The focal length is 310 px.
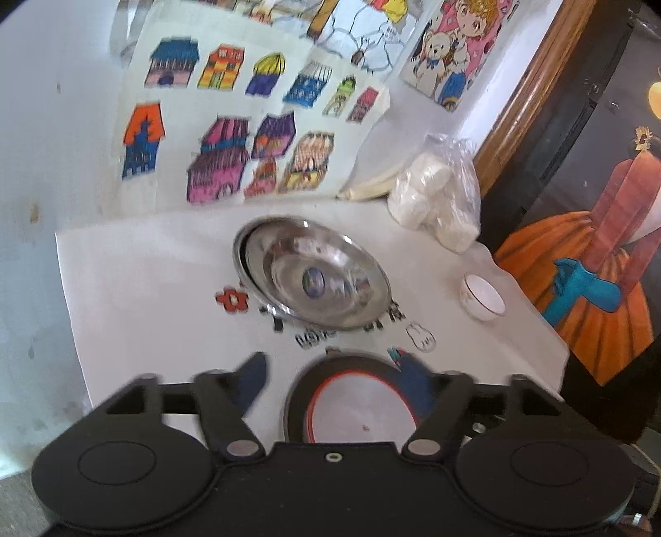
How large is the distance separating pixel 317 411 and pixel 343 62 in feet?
1.261

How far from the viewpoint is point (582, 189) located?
0.640 m

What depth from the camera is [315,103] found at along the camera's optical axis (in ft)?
1.133

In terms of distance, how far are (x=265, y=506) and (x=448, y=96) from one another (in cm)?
68.5

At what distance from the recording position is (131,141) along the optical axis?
0.738ft

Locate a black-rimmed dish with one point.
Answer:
[355, 413]

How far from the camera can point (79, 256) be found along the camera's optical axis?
0.216 meters

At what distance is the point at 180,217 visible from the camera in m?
0.314

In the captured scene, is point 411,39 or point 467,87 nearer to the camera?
point 411,39

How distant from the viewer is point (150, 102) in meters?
0.209

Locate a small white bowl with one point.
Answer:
(483, 298)

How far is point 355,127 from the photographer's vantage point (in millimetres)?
430

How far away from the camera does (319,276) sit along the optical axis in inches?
13.62

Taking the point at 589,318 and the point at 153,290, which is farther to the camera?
the point at 589,318

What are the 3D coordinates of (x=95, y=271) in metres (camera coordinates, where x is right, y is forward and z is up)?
(-0.216, 0.220, 0.013)

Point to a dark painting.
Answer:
(599, 256)

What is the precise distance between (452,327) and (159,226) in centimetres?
39.0

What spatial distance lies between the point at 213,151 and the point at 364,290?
0.760 feet

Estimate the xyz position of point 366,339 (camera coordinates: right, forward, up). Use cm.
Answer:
(3.5, 31.9, -5.6)

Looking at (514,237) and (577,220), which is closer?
(577,220)
